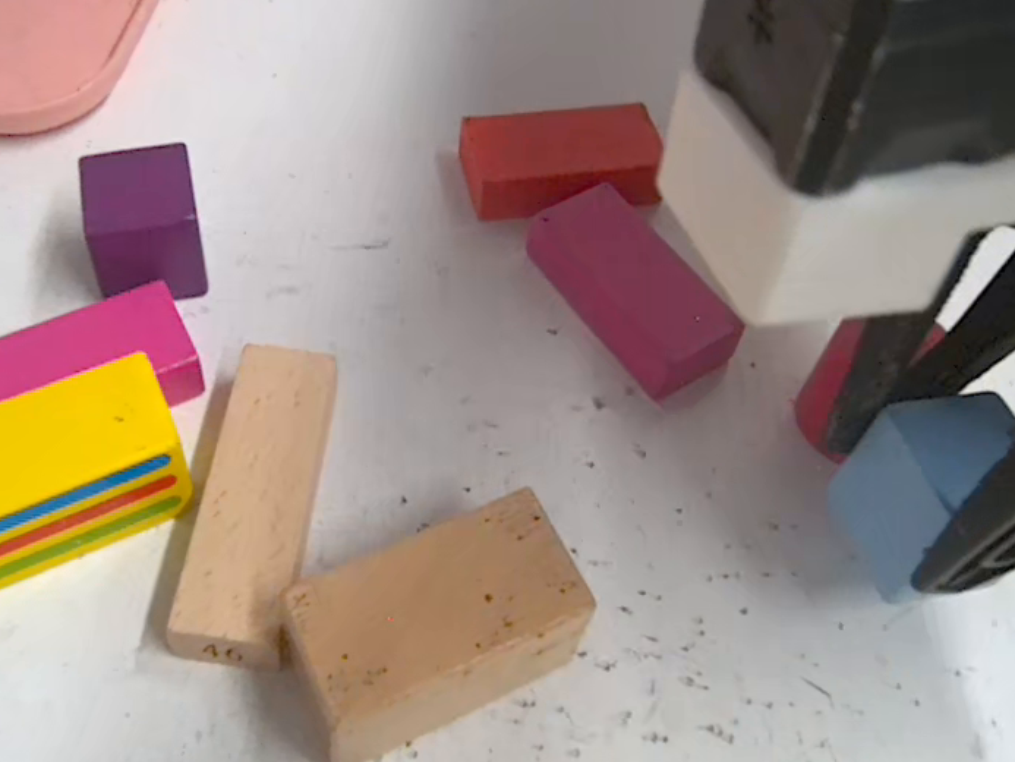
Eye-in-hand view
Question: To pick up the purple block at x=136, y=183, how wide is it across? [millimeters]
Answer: Somewhere near 29mm.

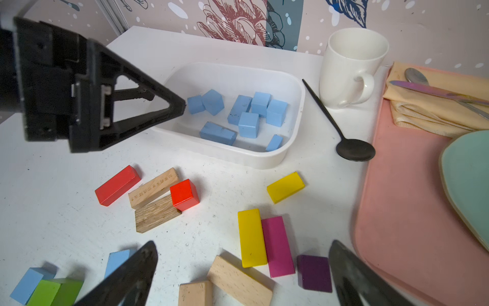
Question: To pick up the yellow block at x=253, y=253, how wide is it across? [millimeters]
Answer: Somewhere near 28mm.

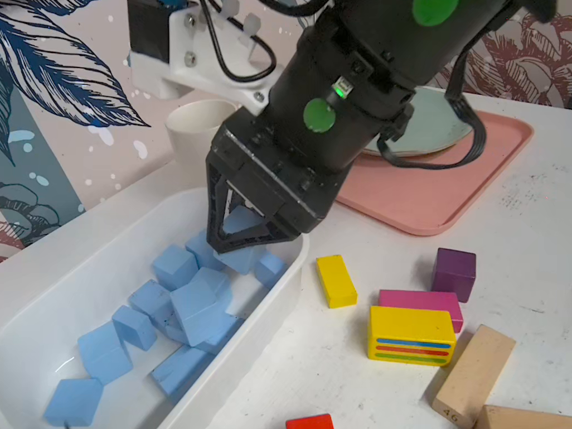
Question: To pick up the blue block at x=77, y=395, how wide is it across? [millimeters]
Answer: Somewhere near 35mm.

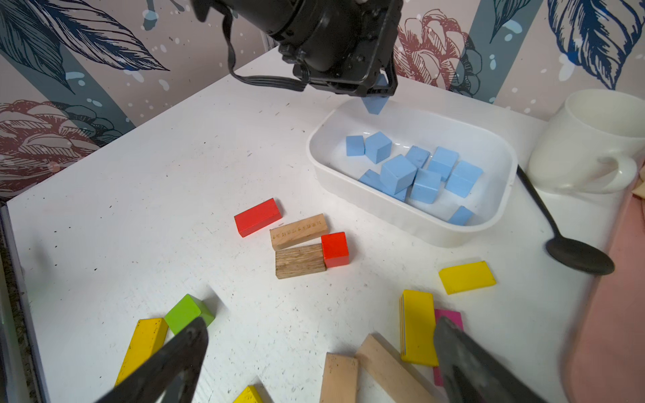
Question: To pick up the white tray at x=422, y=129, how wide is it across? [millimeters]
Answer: Somewhere near 168mm.

